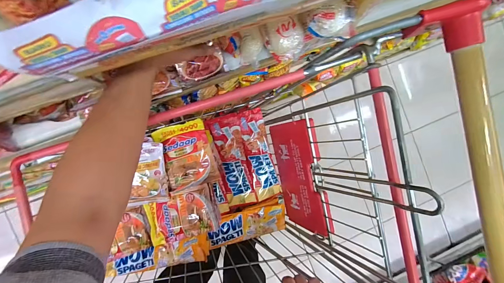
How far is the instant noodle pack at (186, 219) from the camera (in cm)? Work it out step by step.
Edges: (149, 226), (216, 205)
Actual size ≈ 15.7 cm
Size in the image = sqrt((216 - 149)^2 + (226 - 205)^2) = 70 px
Focal length ≈ 230 px
Distance from the camera = focal length * actual size / size in the image = 230 * 15.7 / 70 = 51.6 cm
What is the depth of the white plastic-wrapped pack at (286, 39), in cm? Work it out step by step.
Edges: (285, 17), (285, 62)
Actual size ≈ 8.9 cm
Size in the image = 62 - 17 = 45 px
Distance from the camera = focal length * actual size / size in the image = 230 * 8.9 / 45 = 45.5 cm
